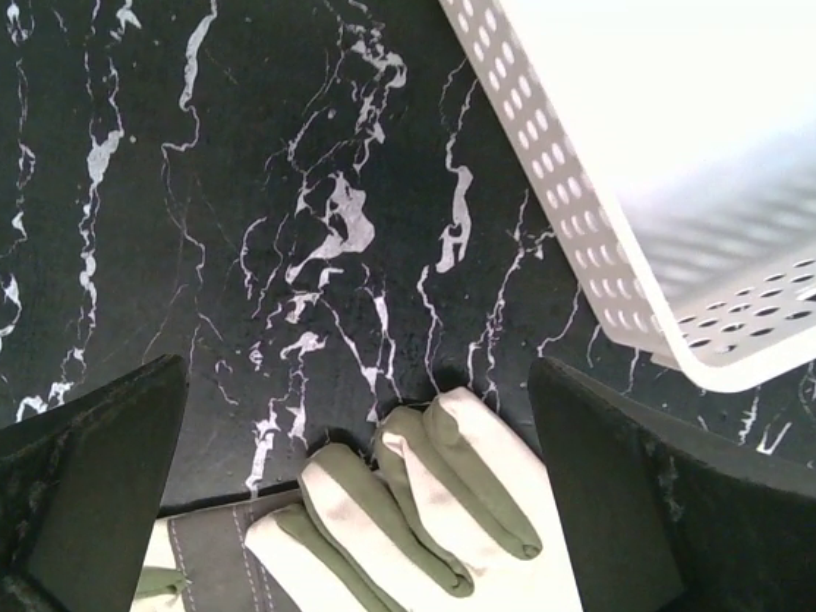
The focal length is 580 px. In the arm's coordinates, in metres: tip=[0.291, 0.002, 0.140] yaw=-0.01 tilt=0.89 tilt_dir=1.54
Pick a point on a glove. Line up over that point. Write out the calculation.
Glove: at (424, 552)
Where the gripper would land: (353, 342)
Gap right in the picture ≈ 0.031 m
Gap up in the picture ≈ -0.093 m
Picture right, in the arm's axes = (cos(yaw), sin(yaw)) = (cos(-0.01), sin(-0.01)) = (1.000, -0.010)
Picture up, in the arm's axes = (-sin(yaw), cos(yaw)) = (0.010, 1.000)
Move = gap right * picture right + gap up * picture up = 0.031 * (1.000, -0.010) + (-0.093) * (0.010, 1.000) = (0.030, -0.093) m
New position = tip + move = (0.291, 0.002) + (0.030, -0.093) = (0.321, -0.091) m
Distance to move = sqrt(0.030^2 + (-0.093)^2) = 0.098 m
Lined up already (within 0.02 m)? 0.098 >= 0.02, so no
